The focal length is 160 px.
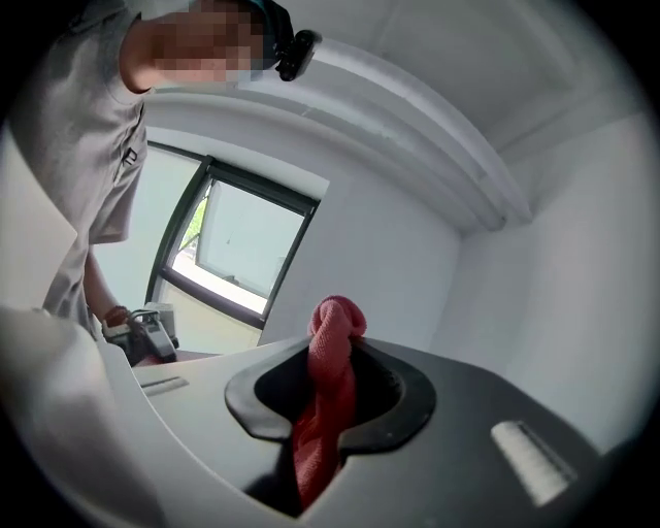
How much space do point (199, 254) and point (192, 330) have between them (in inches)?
24.55

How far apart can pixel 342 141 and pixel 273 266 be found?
98.6 centimetres

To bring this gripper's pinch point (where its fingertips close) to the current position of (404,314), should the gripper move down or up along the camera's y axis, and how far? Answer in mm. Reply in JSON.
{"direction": "down", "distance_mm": 263}

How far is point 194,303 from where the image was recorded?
2.961 feet

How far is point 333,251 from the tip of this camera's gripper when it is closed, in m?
0.688

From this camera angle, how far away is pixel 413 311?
2.923 feet

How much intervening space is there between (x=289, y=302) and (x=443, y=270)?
1029 millimetres

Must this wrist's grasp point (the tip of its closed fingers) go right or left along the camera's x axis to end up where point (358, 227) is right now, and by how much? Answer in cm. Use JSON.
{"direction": "right", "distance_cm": 15.7}

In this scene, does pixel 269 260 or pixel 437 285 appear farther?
pixel 269 260

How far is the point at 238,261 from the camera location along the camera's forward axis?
45.48 inches

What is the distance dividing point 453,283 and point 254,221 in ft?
5.081

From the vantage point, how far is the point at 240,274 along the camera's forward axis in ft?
3.858

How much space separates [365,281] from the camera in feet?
2.702

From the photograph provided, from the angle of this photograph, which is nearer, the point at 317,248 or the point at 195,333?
the point at 317,248

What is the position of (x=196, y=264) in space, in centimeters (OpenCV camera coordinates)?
(-116.8, 1.6, 111.5)

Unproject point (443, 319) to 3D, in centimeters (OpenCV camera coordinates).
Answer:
(78.1, 38.9, 90.0)

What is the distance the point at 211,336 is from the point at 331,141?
1540mm

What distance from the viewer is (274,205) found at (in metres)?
1.114

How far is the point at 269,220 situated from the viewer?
3.706 ft

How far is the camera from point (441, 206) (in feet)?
2.893

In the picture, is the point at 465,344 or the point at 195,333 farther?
the point at 195,333

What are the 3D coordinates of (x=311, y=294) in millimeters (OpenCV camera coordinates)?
(-91, 157, 756)

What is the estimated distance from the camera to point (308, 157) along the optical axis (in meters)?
0.748

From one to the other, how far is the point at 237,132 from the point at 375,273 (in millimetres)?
1145

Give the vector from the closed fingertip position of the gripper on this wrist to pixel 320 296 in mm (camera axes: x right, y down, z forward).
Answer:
(-44, 116, 659)
